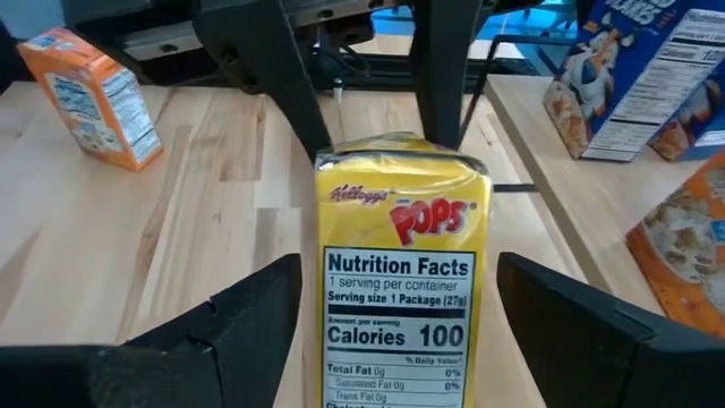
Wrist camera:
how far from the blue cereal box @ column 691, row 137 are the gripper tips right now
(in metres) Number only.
0.256

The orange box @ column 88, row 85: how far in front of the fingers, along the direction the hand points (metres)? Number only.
0.239

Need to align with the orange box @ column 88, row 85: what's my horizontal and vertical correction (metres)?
left 0.259, up 0.041

